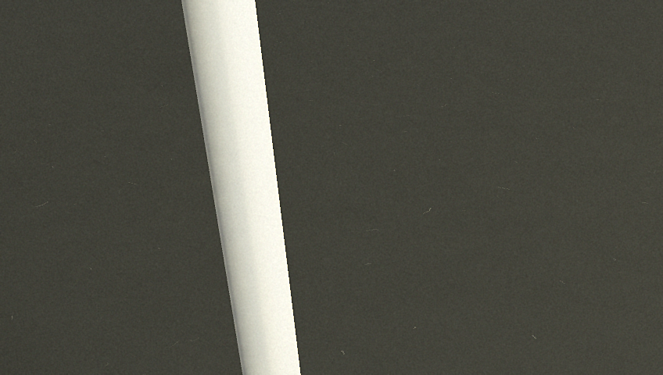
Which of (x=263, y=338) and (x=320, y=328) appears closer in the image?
(x=263, y=338)

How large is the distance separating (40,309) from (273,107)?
60.3 cm

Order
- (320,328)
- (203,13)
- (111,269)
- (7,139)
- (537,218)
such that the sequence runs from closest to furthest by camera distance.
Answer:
(203,13) < (320,328) < (111,269) < (537,218) < (7,139)

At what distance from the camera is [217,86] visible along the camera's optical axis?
0.15 metres

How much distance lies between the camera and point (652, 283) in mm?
715

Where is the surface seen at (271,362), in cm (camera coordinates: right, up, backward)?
(-1.2, -3.4, -18.4)

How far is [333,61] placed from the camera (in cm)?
153.1

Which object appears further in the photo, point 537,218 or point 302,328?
point 537,218

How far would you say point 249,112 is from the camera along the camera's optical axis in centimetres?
15.7

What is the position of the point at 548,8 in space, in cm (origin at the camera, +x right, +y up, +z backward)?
(45.1, 37.3, -194.2)

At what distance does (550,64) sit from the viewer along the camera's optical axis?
144.4cm

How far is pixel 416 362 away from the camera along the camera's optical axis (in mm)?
620

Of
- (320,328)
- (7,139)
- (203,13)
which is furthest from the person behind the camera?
(7,139)

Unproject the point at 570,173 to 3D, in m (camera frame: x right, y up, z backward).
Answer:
(0.246, 0.015, -0.964)

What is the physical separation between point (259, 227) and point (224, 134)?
0.02 meters

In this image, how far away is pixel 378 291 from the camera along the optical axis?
2.371 ft

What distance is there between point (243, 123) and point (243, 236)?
0.074ft

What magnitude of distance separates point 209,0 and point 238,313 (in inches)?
2.48

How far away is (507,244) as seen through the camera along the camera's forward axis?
2.617 feet

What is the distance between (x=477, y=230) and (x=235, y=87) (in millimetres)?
692

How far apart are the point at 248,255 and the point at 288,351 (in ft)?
0.08

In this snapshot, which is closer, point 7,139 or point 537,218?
point 537,218

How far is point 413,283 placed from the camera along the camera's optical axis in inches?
28.81
